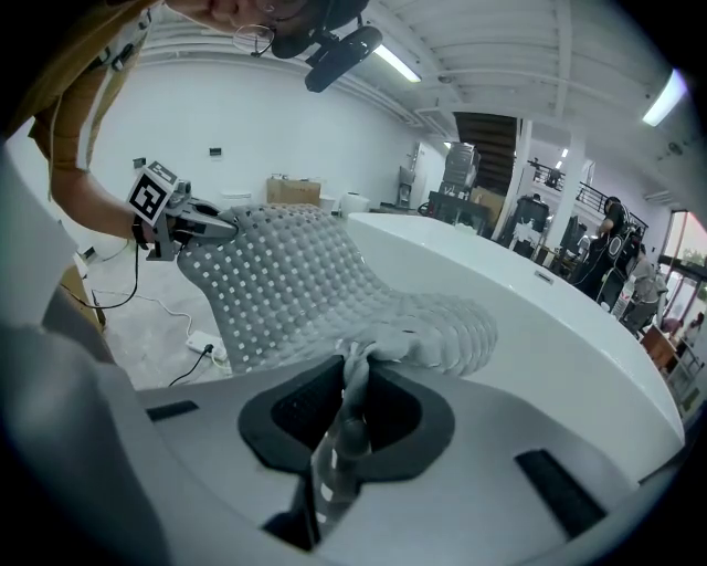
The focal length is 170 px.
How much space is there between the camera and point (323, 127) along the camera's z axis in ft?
7.612

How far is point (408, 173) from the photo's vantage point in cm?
395.4

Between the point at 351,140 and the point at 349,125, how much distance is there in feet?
1.012

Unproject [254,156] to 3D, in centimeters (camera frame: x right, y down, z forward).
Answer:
(-154.9, -190.7, 204.9)

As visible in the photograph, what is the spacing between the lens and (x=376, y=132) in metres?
2.931

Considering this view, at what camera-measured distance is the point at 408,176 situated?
4025 mm

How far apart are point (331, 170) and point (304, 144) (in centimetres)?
72.7

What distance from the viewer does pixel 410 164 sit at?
13.089ft

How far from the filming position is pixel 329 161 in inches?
109.19

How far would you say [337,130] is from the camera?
8.174 feet

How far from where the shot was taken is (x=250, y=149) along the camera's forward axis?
6.419 ft

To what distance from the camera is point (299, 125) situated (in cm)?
210.7

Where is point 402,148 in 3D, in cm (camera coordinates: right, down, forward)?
(126.8, -333.2, 358.3)

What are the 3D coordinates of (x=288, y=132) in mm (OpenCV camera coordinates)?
(-1042, -2356, 2086)
